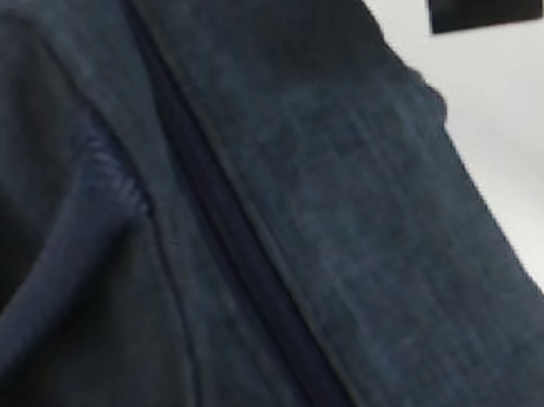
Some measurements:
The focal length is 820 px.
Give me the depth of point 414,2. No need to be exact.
That's 0.44 m.
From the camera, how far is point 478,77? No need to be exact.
Maybe 0.43 m.
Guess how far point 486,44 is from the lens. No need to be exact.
Roughly 0.44 m from the viewpoint.
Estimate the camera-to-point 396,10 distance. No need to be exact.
0.44 m or so.
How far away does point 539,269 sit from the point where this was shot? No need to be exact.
Depth: 0.39 m.
